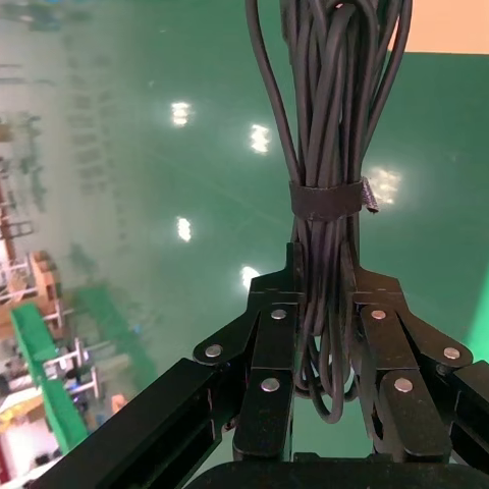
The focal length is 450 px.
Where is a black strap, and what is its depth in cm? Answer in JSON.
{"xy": [319, 204], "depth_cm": 14.0}
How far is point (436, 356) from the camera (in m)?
0.107
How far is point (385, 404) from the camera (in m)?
0.092
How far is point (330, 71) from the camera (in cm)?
12.3
